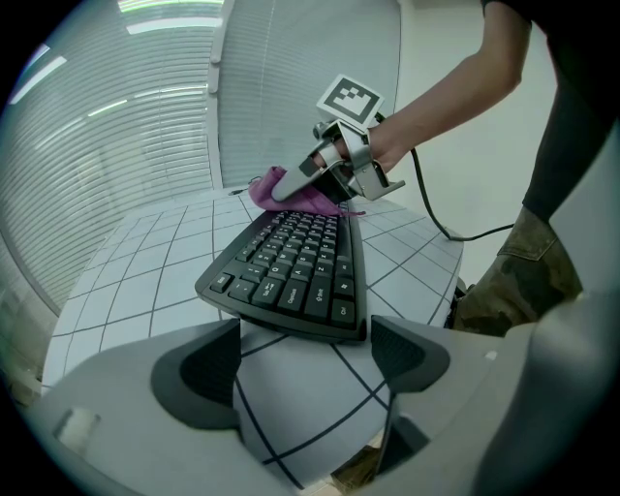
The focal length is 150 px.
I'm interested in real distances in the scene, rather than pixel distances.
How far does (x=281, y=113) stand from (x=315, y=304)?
0.660 meters

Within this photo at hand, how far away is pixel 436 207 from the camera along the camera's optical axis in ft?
1.450

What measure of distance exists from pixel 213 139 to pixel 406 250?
0.601m

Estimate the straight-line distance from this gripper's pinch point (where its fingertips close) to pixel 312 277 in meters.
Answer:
0.032

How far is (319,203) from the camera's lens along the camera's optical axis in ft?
0.741

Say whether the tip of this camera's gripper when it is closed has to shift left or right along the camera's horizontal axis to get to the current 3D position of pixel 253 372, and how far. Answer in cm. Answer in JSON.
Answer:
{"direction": "left", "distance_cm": 4.6}

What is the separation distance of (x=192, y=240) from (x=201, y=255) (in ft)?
0.167

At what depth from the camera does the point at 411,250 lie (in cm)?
21.4

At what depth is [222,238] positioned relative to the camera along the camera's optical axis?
0.663ft

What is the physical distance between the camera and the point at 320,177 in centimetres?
21.0

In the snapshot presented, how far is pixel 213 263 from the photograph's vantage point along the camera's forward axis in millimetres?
124

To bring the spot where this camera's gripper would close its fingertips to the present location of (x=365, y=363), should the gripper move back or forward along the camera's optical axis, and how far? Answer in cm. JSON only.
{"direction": "back", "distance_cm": 2.4}

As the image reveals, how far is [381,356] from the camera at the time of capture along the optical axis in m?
0.066

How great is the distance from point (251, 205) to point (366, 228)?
0.253m

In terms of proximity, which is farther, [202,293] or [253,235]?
[253,235]

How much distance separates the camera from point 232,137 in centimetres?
40.5

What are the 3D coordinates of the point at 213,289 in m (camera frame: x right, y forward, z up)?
(-0.077, 0.103, -0.034)

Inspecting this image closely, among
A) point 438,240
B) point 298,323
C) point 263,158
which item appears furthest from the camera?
point 263,158

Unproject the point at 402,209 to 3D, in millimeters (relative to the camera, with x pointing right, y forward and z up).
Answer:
(288, 403, 116)

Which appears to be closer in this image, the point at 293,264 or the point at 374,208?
the point at 293,264

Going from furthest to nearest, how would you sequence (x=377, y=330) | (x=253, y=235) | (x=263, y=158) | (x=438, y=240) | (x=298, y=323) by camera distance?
1. (x=263, y=158)
2. (x=438, y=240)
3. (x=253, y=235)
4. (x=298, y=323)
5. (x=377, y=330)

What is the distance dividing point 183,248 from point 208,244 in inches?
1.59

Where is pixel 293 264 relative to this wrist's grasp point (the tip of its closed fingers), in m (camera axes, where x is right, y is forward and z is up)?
(-0.024, 0.031, 0.036)

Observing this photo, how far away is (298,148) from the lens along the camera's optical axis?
57.0cm

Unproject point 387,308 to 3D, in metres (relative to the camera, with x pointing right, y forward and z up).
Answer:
(0.075, 0.126, -0.060)

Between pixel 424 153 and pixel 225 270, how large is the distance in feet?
2.389

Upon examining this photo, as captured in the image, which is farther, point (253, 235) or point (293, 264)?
point (253, 235)
